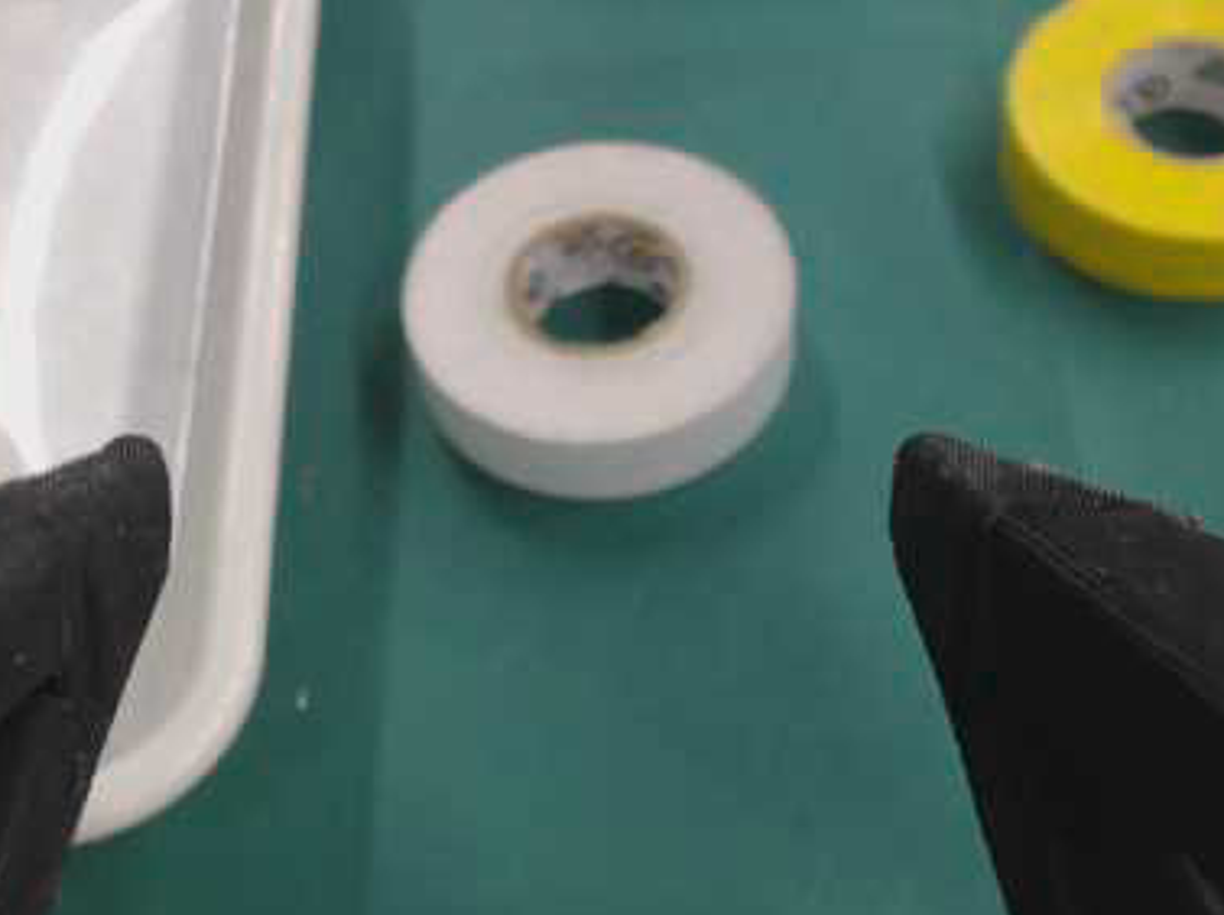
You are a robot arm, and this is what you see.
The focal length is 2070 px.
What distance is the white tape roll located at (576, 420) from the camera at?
380 millimeters
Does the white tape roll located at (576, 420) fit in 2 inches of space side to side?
No
